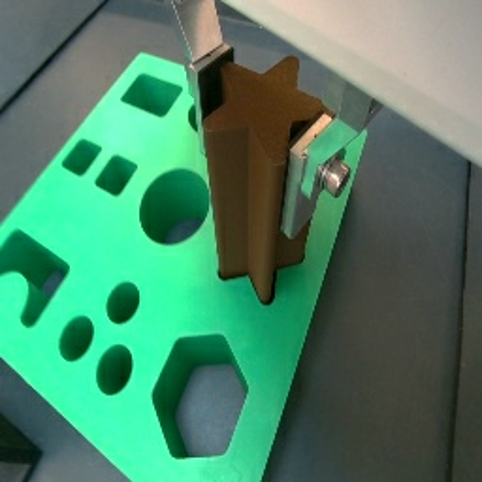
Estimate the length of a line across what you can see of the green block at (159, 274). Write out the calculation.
Physical span ≈ 22.5 cm
Edges: (35, 185), (295, 372)
Apparent span = √((295 − 35)² + (372 − 185)²) = 320 px
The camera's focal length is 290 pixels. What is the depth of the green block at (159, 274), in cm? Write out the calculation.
Distance = focal length × physical span / apparent span = 290 × 22.5 / 320 = 20.4 cm
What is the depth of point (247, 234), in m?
0.163
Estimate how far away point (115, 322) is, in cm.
19.4
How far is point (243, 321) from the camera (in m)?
0.177
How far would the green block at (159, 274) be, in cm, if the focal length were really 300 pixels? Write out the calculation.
Distance = focal length × physical span / apparent span = 300 × 22.5 / 320 = 21.1 cm
